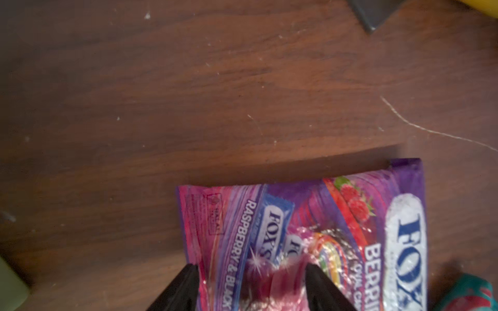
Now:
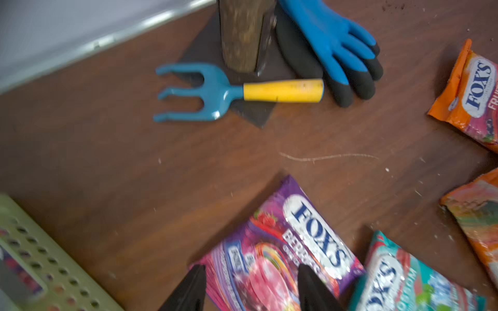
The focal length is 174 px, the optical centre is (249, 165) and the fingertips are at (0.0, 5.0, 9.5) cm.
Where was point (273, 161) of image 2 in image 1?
[367, 108]
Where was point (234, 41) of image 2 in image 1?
out of view
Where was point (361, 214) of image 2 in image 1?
[457, 244]
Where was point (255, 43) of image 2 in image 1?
out of view
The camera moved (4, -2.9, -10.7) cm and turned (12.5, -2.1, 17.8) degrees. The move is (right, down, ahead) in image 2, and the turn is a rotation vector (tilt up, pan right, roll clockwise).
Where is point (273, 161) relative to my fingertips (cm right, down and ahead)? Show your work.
In image 1: (367, 108)
Lens distortion: small
With the camera's turn undone = (367, 108) rotated by (-12.5, 2.1, -17.8) degrees = (352, 114)
Disparity in x = 352 - 273 = 79 px
Pixels from centre = 352 - 249 = 103 px
Depth = (focal length · move right - pixels from centre · move ahead) / disparity = (174 · 4 - 103 · (-10.7)) / 79 = (696 - (-1102.1)) / 79 = 1798.1 / 79 = 22.8 cm
Right of the camera = (x - centre x) · depth / focal length = (273 - 249) · 22.8 / 174 = 3.1 cm
Down from the camera = (y - centre y) · depth / focal length = (161 - 165) · 22.8 / 174 = -0.5 cm
From the fingertips = (right, down, depth) - fingertips = (3.1, -0.5, 22.8) - (0.0, 5.0, 9.5) = (3.1, -5.5, 13.3) cm
Is that point where the fingertips would close? no
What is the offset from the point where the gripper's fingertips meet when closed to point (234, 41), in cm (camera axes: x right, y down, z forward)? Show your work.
In image 1: out of view, so can't triangulate
Depth by eye ≈ 20.0 cm
Right of the camera ≈ -1.7 cm
Down from the camera ≈ -13.3 cm
From the fingertips = (right, down, depth) - fingertips = (-1.7, -13.3, 20.0) - (0.0, 5.0, 9.5) = (-1.7, -18.3, 10.5) cm
Is that point where the fingertips would close? no
